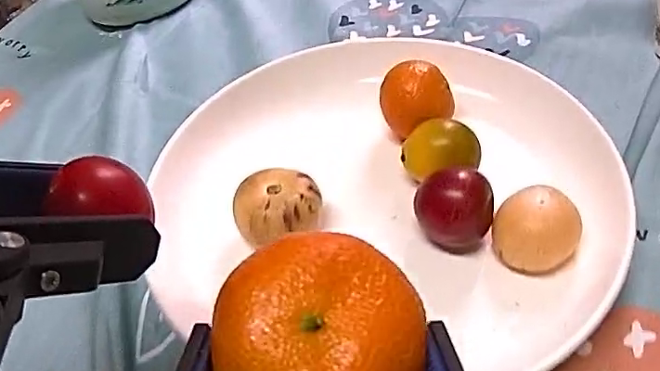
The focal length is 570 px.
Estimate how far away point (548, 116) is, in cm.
31.7
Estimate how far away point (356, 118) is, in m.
0.36
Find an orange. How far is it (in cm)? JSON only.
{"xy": [318, 340], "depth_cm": 9.8}
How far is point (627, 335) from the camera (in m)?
0.24
